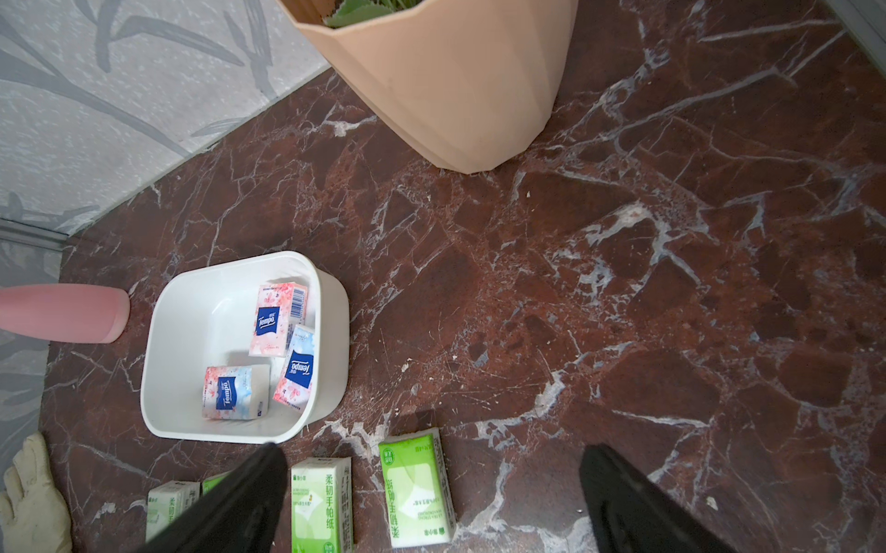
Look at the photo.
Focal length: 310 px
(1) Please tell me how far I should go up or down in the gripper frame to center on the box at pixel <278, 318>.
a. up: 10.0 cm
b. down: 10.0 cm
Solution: b
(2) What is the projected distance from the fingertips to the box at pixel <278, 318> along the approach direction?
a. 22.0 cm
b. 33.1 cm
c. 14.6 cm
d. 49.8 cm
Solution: a
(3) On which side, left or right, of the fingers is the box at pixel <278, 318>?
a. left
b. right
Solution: a
